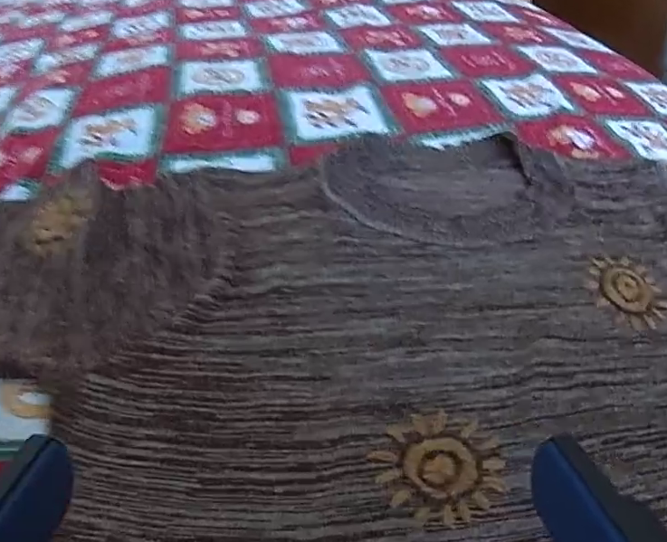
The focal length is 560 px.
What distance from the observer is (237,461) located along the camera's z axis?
19.2 cm

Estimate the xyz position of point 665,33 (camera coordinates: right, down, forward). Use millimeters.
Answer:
(1246, -890, 1678)

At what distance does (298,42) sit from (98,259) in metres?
0.355

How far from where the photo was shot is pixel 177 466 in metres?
0.189

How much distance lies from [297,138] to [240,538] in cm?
27.5

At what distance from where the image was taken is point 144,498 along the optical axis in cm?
17.9

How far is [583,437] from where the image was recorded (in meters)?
0.196

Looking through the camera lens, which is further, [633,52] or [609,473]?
[633,52]

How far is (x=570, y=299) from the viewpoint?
25.0cm

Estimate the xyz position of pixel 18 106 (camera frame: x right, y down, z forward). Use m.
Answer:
(-0.302, -0.162, 0.462)

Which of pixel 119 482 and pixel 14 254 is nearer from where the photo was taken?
pixel 119 482

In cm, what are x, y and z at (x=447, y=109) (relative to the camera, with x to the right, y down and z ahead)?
(8.8, -12.4, 41.1)

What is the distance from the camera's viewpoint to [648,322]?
0.238 metres

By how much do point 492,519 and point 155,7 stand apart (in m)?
0.762

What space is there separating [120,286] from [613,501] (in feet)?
0.769

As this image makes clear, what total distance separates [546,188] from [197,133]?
24.0 centimetres

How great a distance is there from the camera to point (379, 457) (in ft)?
0.635

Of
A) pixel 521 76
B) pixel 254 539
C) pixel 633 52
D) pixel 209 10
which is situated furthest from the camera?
pixel 633 52

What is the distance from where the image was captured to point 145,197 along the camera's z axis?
0.315 meters

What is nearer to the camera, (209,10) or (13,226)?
(13,226)

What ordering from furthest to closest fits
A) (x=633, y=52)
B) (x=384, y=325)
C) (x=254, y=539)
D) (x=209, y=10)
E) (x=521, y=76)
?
(x=633, y=52) → (x=209, y=10) → (x=521, y=76) → (x=384, y=325) → (x=254, y=539)

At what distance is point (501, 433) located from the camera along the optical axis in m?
0.199

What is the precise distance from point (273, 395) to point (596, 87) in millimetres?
421
